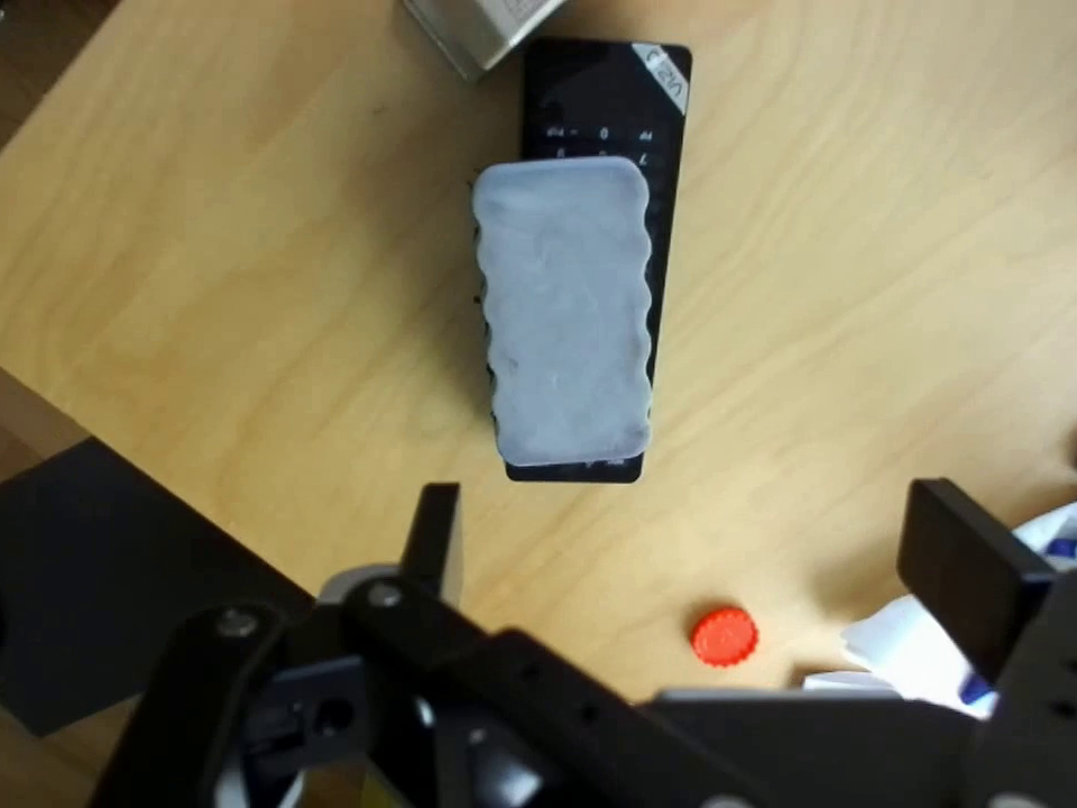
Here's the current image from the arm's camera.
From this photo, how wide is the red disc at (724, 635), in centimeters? Close to 3.2 cm.
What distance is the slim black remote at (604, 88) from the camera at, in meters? About 0.257 m.
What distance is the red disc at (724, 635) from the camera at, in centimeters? The camera is 39.0 cm from the red disc at (724, 635).
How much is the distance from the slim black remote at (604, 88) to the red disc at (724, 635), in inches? Close to 10.1 in.
